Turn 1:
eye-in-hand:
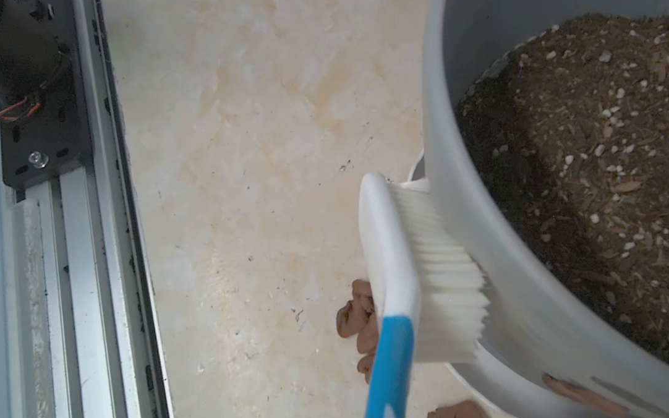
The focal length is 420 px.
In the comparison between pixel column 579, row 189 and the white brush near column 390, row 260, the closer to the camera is the white brush near column 390, row 260.
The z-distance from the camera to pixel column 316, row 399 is 0.261m.
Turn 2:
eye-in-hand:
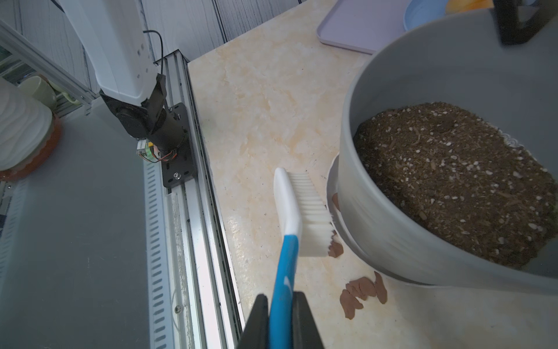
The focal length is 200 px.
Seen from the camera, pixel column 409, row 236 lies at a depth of 0.118m.
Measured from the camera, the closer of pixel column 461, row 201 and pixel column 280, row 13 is pixel column 461, row 201.
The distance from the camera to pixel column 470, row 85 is 0.194m.
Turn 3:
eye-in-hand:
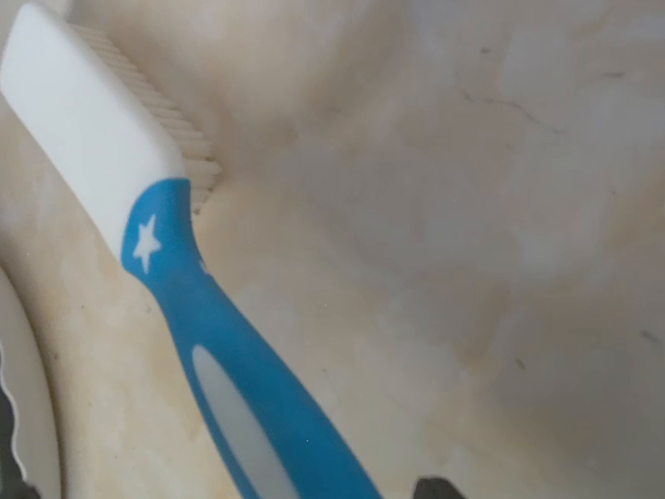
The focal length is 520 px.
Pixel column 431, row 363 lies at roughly 0.124m from the camera.
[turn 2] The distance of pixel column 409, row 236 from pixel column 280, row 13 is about 0.630m.
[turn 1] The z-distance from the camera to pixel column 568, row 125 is 0.179m.
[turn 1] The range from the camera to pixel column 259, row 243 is 0.303m.
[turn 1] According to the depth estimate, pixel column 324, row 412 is 0.258m from the camera.
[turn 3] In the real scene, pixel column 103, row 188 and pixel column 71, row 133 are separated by 0.021m, point to point.
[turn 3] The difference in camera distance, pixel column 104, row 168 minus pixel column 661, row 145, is 0.025m.
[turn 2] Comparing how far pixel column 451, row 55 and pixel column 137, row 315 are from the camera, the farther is pixel column 137, row 315.
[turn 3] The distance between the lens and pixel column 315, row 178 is 0.133m.
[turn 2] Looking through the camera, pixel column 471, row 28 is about 0.165m away.
